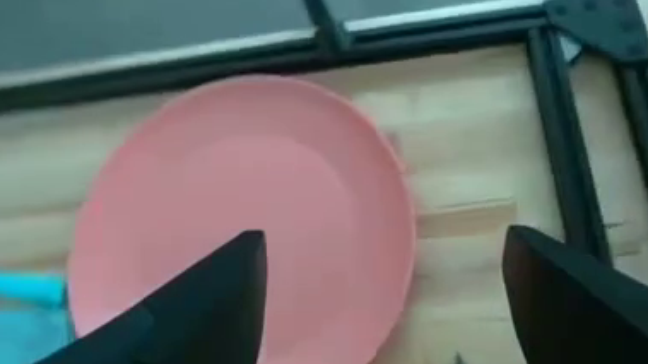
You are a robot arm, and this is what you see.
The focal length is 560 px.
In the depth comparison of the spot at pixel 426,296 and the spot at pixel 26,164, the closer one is the spot at pixel 426,296.
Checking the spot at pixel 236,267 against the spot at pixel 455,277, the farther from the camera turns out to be the spot at pixel 455,277.
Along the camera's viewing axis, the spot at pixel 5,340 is 0.410 m out.
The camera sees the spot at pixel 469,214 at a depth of 0.375 m.
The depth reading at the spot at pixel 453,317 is 0.357 m.
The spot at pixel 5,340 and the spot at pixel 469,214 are 0.344 m apart.
